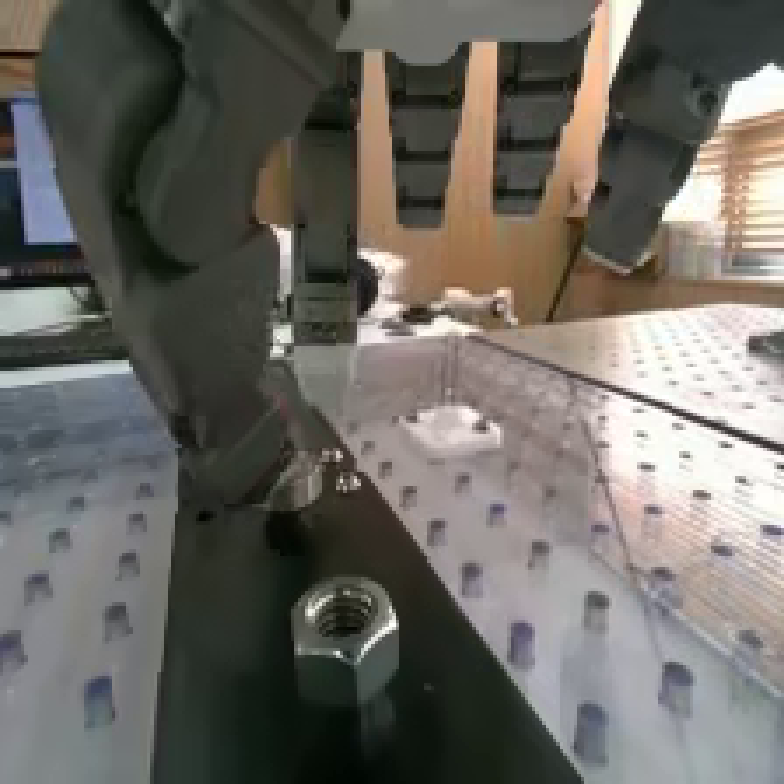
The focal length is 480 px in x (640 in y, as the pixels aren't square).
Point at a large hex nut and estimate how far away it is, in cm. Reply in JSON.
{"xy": [344, 645], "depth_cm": 7.9}
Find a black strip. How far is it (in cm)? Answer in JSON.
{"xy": [439, 701], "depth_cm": 9.3}
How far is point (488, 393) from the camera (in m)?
0.30
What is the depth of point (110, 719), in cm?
10.3
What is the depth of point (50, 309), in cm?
107.2
